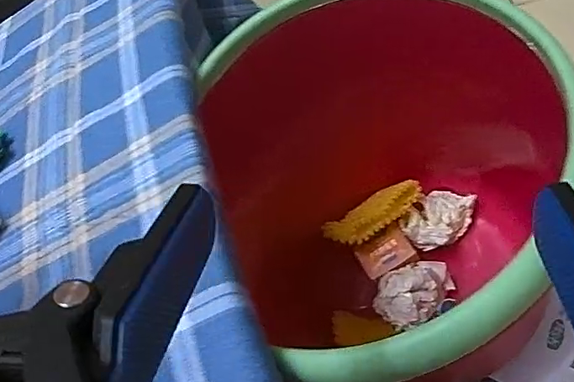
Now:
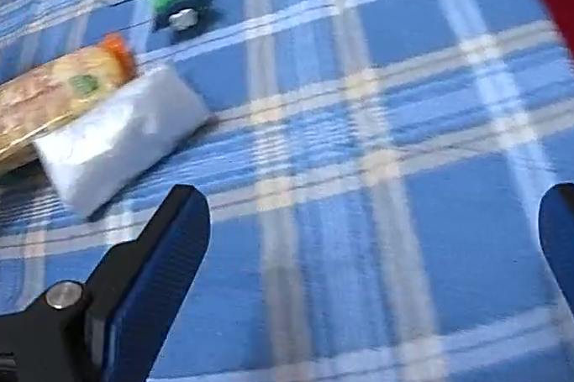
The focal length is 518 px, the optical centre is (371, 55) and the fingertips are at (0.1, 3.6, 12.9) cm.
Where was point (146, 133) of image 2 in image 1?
out of view
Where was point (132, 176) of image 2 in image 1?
out of view
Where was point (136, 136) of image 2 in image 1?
out of view
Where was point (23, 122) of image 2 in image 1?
out of view
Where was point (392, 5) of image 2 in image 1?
[99, 126]
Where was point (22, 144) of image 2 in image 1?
out of view
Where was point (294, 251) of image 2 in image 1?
[36, 297]
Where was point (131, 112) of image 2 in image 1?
out of view
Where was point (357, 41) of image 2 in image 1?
[77, 157]
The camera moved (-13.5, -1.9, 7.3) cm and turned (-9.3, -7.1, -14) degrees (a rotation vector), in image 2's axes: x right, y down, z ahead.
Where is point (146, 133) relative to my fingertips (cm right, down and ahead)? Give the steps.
Same point in image 1: out of view, so can't triangulate
Depth by eye ≈ 17.4 cm
Right of the camera ≈ -8.2 cm
Down from the camera ≈ 2.8 cm
Offset = (right, down, depth) − fingertips = (-8.2, 2.8, 17.4) − (0.1, 3.6, 12.9) = (-8.3, -0.8, 4.5) cm
Is that point where the fingertips would close? no
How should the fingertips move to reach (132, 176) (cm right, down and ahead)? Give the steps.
Same point in image 1: out of view, so can't triangulate
Depth by eye ≈ 18.1 cm
Right of the camera ≈ -9.3 cm
Down from the camera ≈ 4.7 cm
Offset = (right, down, depth) − fingertips = (-9.3, 4.7, 18.1) − (0.1, 3.6, 12.9) = (-9.4, 1.1, 5.2) cm
Is that point where the fingertips would close? no
